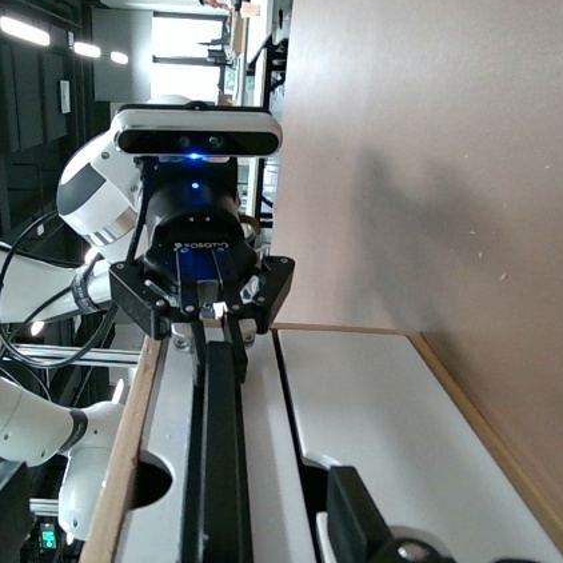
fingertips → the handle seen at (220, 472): 1.5 in
